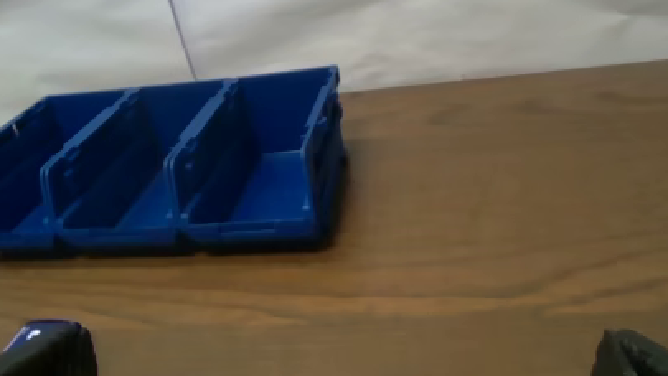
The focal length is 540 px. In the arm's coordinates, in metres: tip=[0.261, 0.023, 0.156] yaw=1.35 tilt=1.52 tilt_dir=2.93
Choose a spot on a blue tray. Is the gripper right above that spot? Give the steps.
Blue tray: at (253, 230)
Spot straight below the gripper: below the picture
Gap right in the picture ~ -0.094 m
Gap up in the picture ~ 0.221 m
Picture right, in the arm's axes = (cos(yaw), sin(yaw)) = (cos(1.35), sin(1.35)) = (0.219, 0.976)
Picture up, in the arm's axes = (-sin(yaw), cos(yaw)) = (-0.976, 0.219)
Move = gap right * picture right + gap up * picture up = -0.094 * (0.219, 0.976) + 0.221 * (-0.976, 0.219) = (-0.236, -0.043) m
Target = tip + move = (0.261, 0.023) + (-0.236, -0.043) = (0.025, -0.020) m
Distance to move = sqrt((-0.236)**2 + (-0.043)**2) = 0.240 m
Lined up (within 0.02 m)? 0.240 >= 0.02, so no
